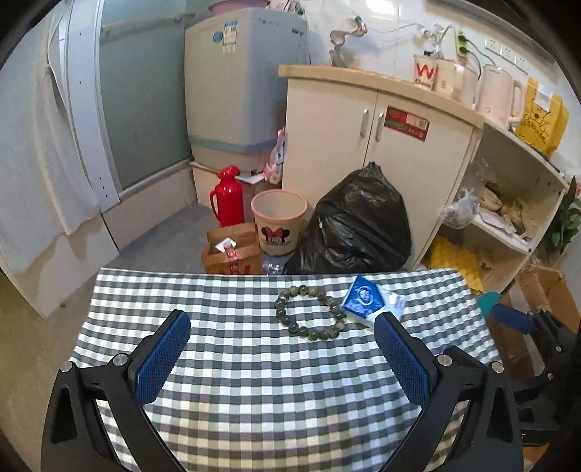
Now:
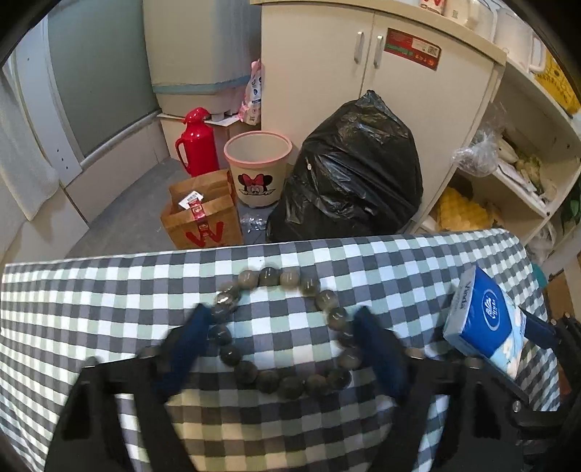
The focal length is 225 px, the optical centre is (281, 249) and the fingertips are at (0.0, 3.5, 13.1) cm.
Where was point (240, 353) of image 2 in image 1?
[290, 321]
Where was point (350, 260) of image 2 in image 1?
[341, 284]
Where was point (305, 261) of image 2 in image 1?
[320, 283]
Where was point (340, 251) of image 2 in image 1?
[336, 280]
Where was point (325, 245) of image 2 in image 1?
[329, 277]
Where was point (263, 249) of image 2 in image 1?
[299, 277]
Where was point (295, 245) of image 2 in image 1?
[314, 276]
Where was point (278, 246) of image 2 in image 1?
[306, 276]
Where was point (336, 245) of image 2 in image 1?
[334, 277]
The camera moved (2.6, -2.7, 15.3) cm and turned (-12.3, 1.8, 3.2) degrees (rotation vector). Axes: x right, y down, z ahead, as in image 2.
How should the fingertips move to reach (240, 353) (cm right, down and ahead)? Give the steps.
Match in image 1: (290, 321)
Lens distortion: small
Corrected for the turn = (290, 321) rotated by (12.3, -1.8, -3.2) degrees = (285, 270)
Parallax in y = 270 - 353 = -83 px
Pixels from centre = 270 - 249 = 21 px
Depth = (focal length * move down - pixels from centre * move ahead) / parallax = (225 * (-2.7) - 21 * 15.3) / (-83) = (-607.5 - 321.3) / (-83) = -928.8 / (-83) = 11.2 cm
Right of the camera ≈ -2.3 cm
Down from the camera ≈ 5.7 cm
From the fingertips = (right, down, depth) - fingertips = (-2.3, 5.7, 11.2) - (0.0, 3.5, 13.1) = (-2.3, 2.2, -1.9) cm
Between the fingers? maybe
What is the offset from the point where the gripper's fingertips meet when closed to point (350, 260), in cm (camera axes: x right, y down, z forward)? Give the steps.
Match in image 1: (341, 284)
Lens distortion: too large to triangulate
Depth by eye ≈ 13.6 cm
Right of the camera = (x - centre x) * depth / focal length = (350 - 281) * 13.6 / 225 = 4.2 cm
Down from the camera = (y - centre y) * depth / focal length = (260 - 249) * 13.6 / 225 = 0.7 cm
From the fingertips = (right, down, depth) - fingertips = (4.2, 0.7, 13.6) - (0.0, 3.5, 13.1) = (4.2, -2.8, 0.5) cm
Between the fingers? no
